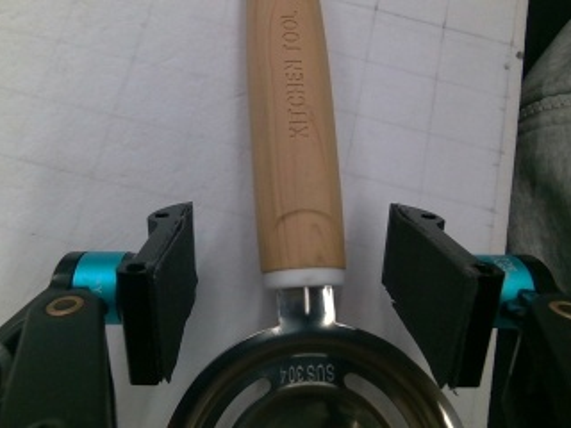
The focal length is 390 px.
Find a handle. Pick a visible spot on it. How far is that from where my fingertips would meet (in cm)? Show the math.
Where the fingertips would meet: at (286, 239), depth ≈ 11.4 cm
Handle: at (297, 177), depth ≈ 9.6 cm
Ahead = object depth - fingertip depth = 9.6 - 11.4 = -1.8 cm
Right of the fingertips ≈ 0.1 cm
Down from the fingertips ≈ -1.6 cm
Total distance = √(ahead² + right² + down²) = √((-1.8)² + 0.1² + (-1.6)²) = 2.4 cm
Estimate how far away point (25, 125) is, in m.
0.12
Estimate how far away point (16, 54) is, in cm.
12.0
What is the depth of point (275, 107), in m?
0.10
